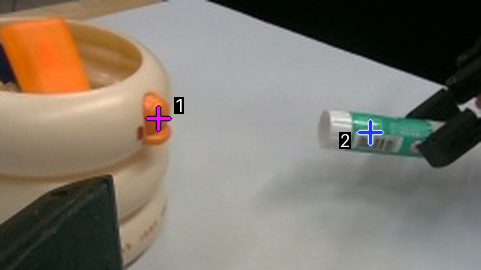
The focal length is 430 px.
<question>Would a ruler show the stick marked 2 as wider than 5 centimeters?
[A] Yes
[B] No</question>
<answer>B</answer>
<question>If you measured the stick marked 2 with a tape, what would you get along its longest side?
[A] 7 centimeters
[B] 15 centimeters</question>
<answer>A</answer>
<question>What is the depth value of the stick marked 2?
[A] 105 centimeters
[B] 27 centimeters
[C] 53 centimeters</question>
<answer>B</answer>
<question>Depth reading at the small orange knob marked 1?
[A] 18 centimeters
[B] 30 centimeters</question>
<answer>A</answer>
